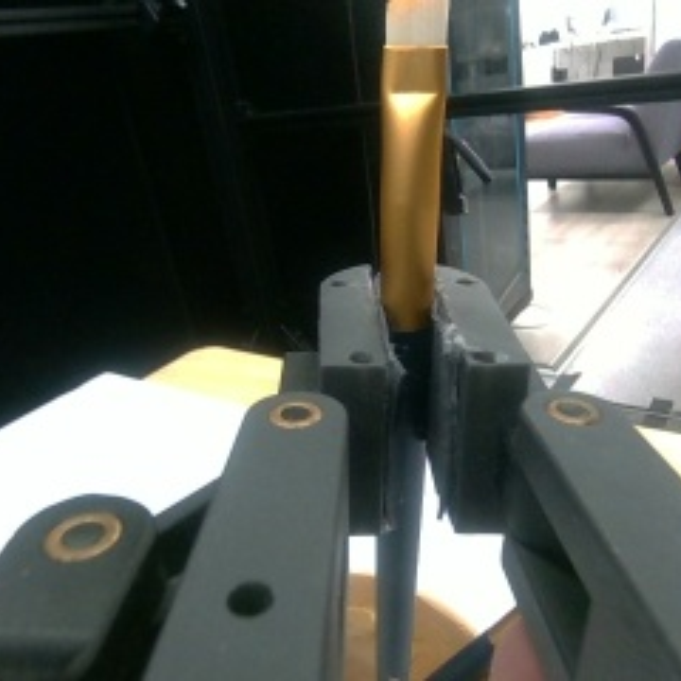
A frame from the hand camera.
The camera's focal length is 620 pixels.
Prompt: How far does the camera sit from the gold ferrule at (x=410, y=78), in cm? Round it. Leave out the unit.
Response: 10

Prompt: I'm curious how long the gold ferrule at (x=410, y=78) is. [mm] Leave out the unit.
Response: 47

